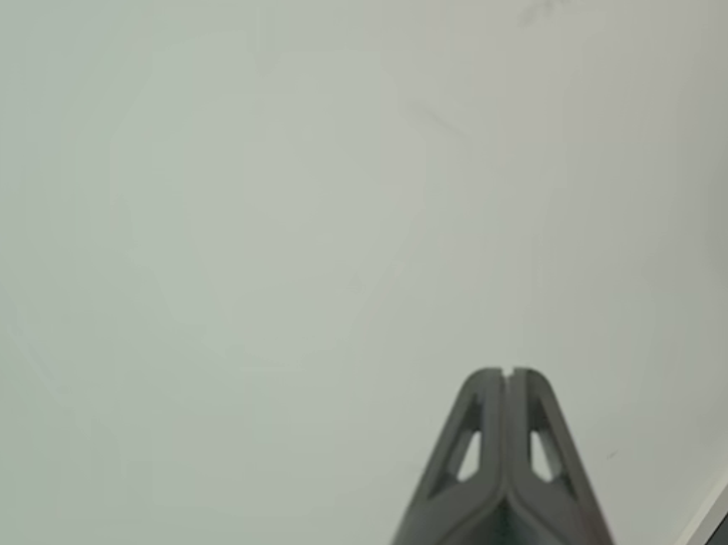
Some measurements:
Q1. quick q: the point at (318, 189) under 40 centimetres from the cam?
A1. No

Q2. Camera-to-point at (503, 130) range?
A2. 55 centimetres

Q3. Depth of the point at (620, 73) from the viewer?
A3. 52 centimetres

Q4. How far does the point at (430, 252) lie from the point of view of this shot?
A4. 59 centimetres

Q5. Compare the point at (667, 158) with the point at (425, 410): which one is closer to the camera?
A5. The point at (667, 158)

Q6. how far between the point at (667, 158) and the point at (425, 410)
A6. 31 centimetres

